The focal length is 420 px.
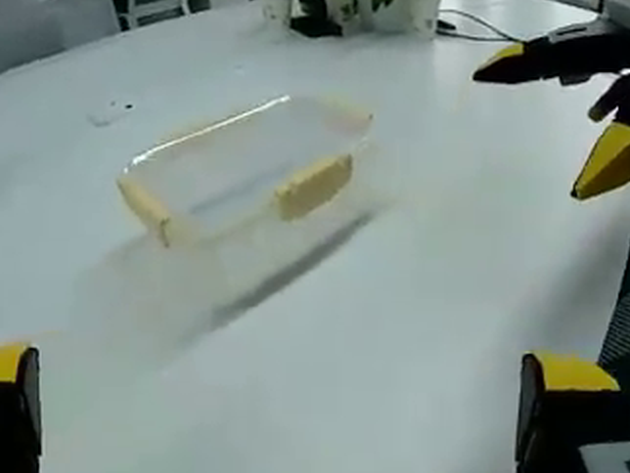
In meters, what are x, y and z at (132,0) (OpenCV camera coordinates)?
(-1.350, -1.702, 2.475)

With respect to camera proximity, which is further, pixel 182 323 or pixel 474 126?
pixel 474 126

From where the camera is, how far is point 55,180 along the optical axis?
1.206 feet

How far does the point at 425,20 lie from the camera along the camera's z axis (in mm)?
725

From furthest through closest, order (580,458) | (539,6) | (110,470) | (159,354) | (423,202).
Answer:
1. (539,6)
2. (423,202)
3. (159,354)
4. (110,470)
5. (580,458)

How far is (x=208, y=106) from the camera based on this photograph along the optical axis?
494mm

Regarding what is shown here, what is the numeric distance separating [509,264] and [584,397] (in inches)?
8.38

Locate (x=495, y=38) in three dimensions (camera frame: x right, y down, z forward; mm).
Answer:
(408, -415, 770)

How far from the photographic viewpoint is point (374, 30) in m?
0.786

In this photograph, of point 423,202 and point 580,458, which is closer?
point 580,458

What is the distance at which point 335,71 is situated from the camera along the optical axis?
0.589 meters

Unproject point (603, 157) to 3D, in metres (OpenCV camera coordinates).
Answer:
(0.143, -0.032, 0.165)

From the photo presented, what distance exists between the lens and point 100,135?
1.448 ft

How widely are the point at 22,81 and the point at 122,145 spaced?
524 millimetres

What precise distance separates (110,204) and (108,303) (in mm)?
122

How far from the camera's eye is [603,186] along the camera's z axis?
0.560 feet

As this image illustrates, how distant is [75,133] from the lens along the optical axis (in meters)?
0.451

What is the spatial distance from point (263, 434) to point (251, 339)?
6.2 centimetres

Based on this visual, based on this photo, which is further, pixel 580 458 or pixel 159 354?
pixel 159 354

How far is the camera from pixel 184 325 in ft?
0.794

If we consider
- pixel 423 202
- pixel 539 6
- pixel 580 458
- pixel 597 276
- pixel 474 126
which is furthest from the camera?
pixel 539 6

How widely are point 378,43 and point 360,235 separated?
55.3cm

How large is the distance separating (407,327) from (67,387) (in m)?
0.203
